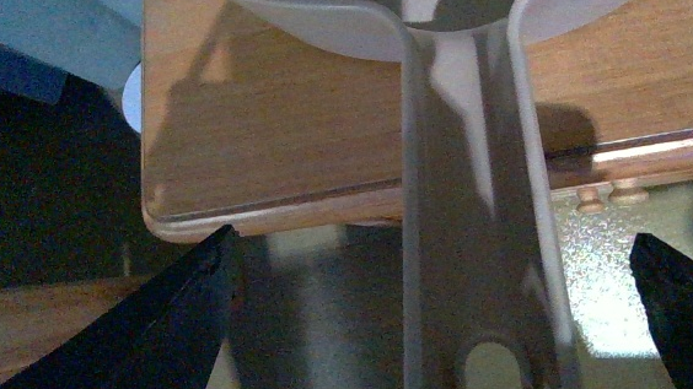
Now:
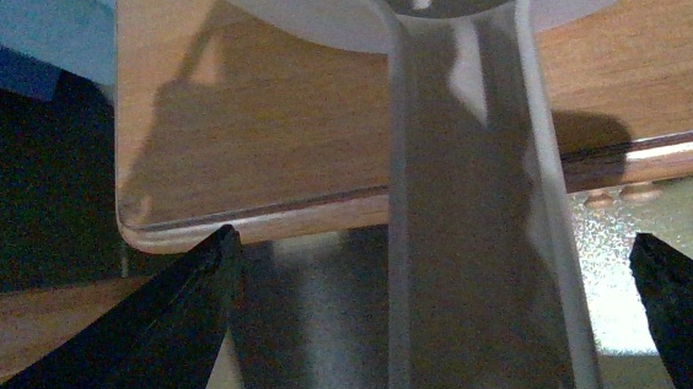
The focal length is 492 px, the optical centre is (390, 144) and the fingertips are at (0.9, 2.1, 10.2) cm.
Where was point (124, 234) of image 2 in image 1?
[150, 225]
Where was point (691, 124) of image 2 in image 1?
[664, 127]
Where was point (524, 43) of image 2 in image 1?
[515, 56]
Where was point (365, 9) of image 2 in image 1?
[381, 24]
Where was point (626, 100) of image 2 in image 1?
[606, 105]
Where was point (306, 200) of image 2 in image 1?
[319, 193]
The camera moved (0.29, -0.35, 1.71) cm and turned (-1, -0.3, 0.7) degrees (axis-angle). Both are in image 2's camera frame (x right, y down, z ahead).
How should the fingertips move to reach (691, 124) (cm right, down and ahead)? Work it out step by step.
Same point in image 1: (664, 127)
Lens distortion: small
With the camera's turn undone = (664, 127) rotated by (1, 0.3, -0.7) degrees = (667, 115)
Shift in x = 667 - 691 = -24 px
Pixels from centre = 667 - 390 = 277 px
Depth = (focal length * move right - pixels from centre * move ahead) / shift = (492 * 0.29 - 277 * 1.71) / (-24) = (142.68 - 473.67) / (-24) = -330.99 / (-24) = 13.8 cm
Right of the camera = (x - centre x) * depth / focal length = (691 - 390) * 13.8 / 492 = 8.4 cm
Down from the camera = (y - centre y) * depth / focal length = (124 - 144) * 13.8 / 492 = -0.6 cm
Offset = (right, down, depth) - fingertips = (8.4, -0.6, 13.8) - (0.9, 2.1, 10.2) = (7.5, -2.7, 3.6) cm
Between the fingers? no
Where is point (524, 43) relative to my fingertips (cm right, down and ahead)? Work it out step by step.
Same point in image 1: (515, 56)
Lens distortion: small
With the camera's turn undone = (515, 56) rotated by (1, 0.3, -0.7) degrees = (517, 45)
Shift in x = 517 - 524 = -7 px, too small to triangulate
Estimated depth: about 8.7 cm
Right of the camera = (x - centre x) * depth / focal length = (524 - 390) * 8.7 / 492 = 2.4 cm
Down from the camera = (y - centre y) * depth / focal length = (43 - 144) * 8.7 / 492 = -1.8 cm
Offset = (right, down, depth) - fingertips = (2.4, -1.8, 8.7) - (0.9, 2.1, 10.2) = (1.5, -3.9, -1.5) cm
Between the fingers? no
